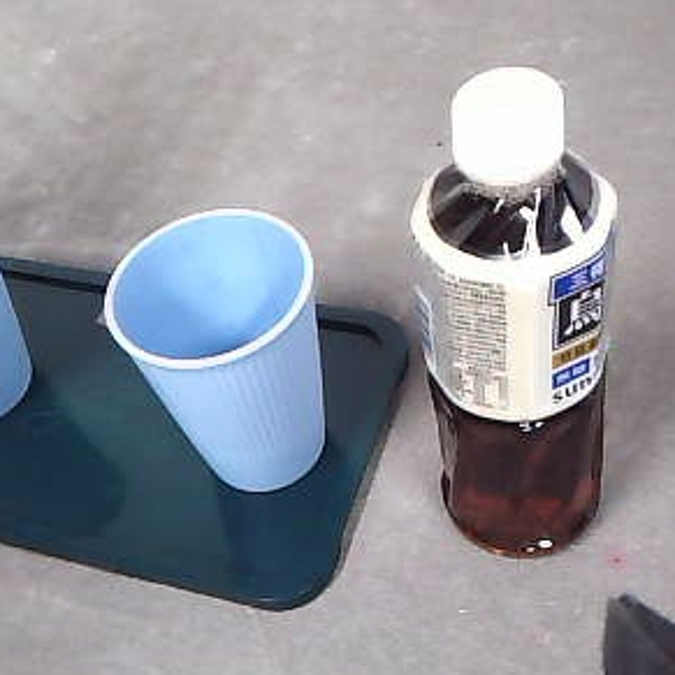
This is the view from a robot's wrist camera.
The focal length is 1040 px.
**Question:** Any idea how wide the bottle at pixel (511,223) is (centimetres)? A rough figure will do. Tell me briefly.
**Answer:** In reality, the bottle at pixel (511,223) is 6 cm wide.

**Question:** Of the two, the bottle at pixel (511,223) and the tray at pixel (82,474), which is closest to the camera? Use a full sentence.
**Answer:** Checking the bottle at pixel (511,223) against the tray at pixel (82,474), the one with less depth is the bottle.

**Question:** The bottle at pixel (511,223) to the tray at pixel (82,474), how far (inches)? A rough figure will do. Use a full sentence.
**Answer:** The bottle at pixel (511,223) and the tray at pixel (82,474) are 10 in apart.

